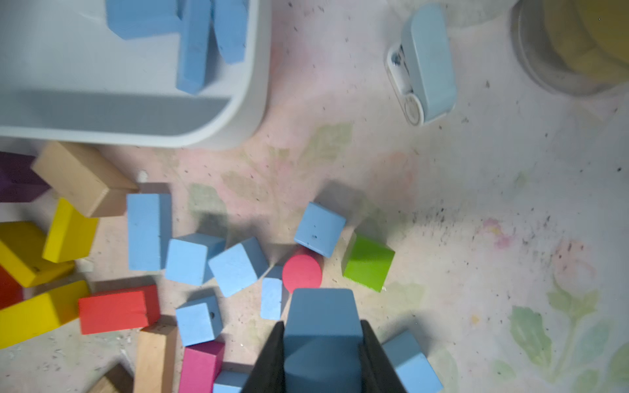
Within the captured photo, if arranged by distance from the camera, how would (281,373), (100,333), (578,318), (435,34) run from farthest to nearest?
(100,333) → (578,318) → (435,34) → (281,373)

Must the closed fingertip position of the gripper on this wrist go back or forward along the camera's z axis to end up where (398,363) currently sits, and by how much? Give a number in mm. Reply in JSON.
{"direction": "forward", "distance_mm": 68}

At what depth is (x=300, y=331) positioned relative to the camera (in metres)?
0.076

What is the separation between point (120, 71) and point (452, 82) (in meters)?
0.273

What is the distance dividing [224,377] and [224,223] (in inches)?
4.84

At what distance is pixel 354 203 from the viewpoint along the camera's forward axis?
0.620 ft

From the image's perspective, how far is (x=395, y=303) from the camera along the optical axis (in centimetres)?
18.9

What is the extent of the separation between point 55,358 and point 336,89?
347 millimetres

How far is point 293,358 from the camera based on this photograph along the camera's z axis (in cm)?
7.4

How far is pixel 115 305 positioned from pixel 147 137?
14.9 cm

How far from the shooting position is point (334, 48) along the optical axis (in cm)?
18.7

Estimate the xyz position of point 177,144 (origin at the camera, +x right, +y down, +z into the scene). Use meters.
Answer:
(-0.081, -0.032, 0.128)

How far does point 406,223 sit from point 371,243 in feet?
0.153

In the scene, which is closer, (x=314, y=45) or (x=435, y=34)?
(x=435, y=34)

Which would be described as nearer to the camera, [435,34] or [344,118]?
[435,34]

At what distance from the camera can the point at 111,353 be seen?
204 millimetres

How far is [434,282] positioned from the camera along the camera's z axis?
0.613ft

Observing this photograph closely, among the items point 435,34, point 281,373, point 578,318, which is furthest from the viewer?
point 578,318

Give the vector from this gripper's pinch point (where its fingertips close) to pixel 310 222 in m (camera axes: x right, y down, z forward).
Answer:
(-0.006, -0.038, 0.066)

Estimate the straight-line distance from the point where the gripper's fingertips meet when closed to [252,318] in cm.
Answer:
12.5

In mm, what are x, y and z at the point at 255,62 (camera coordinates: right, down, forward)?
(-37, -78, 130)

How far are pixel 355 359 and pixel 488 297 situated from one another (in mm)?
172

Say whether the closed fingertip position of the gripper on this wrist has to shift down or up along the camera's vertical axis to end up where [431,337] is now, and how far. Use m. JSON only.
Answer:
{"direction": "down", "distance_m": 0.055}

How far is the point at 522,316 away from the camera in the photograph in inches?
7.23

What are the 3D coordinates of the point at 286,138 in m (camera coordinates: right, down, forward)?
(-0.027, -0.053, 0.191)

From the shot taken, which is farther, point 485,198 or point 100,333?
point 100,333

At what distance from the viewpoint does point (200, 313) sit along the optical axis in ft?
0.601
